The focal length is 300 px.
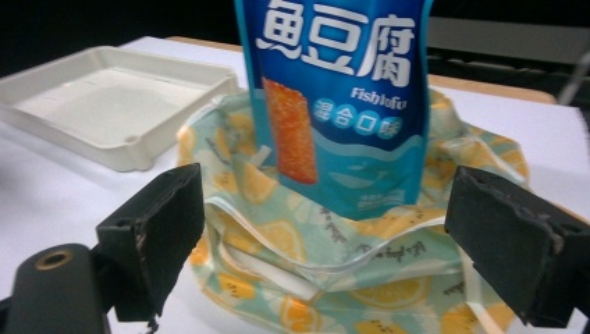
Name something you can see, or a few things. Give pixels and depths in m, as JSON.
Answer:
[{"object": "shallow white tray", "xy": [105, 98], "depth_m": 0.466}, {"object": "blue snack bag", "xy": [334, 98], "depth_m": 0.195}, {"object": "lemon-print pouch", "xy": [334, 272], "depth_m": 0.145}]

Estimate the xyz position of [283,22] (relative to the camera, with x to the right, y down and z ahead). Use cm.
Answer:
(-0.8, -9.8, 20.6)

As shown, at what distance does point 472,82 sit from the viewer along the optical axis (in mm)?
483

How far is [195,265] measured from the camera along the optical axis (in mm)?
221

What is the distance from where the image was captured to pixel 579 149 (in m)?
0.310

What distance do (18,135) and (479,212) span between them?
1.691 feet

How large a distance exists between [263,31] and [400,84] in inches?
4.32

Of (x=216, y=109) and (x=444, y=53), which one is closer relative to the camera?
(x=216, y=109)

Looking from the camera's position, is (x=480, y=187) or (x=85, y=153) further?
(x=85, y=153)

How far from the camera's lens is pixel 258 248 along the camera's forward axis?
0.217 meters

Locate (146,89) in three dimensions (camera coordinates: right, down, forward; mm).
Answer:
(-235, -123, 480)

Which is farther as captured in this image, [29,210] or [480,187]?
[29,210]

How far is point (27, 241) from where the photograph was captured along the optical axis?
257 mm

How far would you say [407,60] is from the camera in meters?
0.157

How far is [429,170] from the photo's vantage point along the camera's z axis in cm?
27.7

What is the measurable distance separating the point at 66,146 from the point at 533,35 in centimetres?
184.5

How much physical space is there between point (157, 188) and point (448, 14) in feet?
6.177

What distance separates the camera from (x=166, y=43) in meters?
0.655
